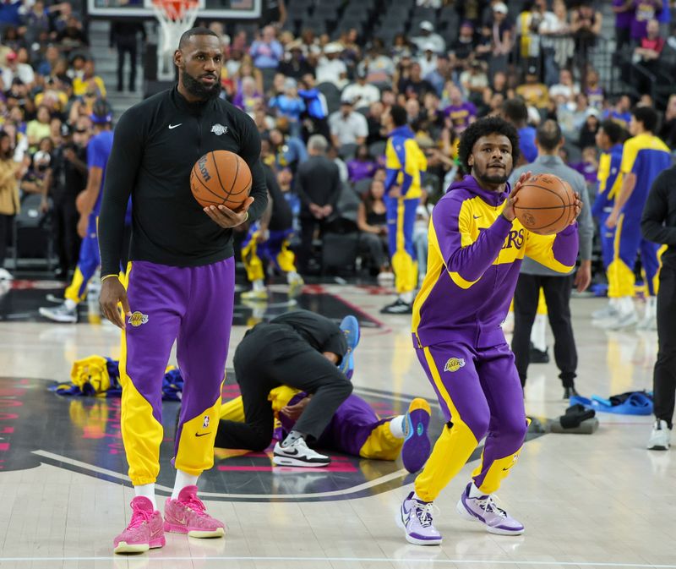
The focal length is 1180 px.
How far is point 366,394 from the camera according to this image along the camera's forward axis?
8242 millimetres

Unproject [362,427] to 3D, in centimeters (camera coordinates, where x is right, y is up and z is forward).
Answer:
(14, -78, 643)

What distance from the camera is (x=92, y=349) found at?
998 centimetres

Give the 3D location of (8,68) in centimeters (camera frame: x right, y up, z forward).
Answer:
(-578, 380, 2070)

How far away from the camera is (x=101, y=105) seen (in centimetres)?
1087

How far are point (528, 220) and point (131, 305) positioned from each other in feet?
5.29

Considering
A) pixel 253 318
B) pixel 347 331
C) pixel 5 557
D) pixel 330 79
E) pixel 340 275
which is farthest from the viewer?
pixel 330 79

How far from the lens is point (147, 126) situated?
15.4 ft

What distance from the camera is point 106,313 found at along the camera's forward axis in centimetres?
467

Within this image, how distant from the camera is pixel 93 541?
188 inches

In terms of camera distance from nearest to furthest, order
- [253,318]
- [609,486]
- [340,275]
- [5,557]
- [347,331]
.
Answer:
[5,557], [609,486], [347,331], [253,318], [340,275]

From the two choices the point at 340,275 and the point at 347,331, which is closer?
the point at 347,331

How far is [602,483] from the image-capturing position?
6012 millimetres

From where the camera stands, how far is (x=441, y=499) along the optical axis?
18.4ft

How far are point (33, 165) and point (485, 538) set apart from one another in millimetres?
13545

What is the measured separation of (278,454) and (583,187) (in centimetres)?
313

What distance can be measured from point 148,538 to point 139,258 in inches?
43.9

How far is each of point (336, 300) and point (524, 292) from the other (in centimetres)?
604

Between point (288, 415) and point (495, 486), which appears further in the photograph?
point (288, 415)

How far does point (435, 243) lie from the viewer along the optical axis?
16.1 ft

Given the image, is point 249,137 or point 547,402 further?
point 547,402

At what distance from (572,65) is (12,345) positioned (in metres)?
14.6

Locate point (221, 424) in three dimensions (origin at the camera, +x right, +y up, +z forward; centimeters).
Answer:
(-63, -76, 638)
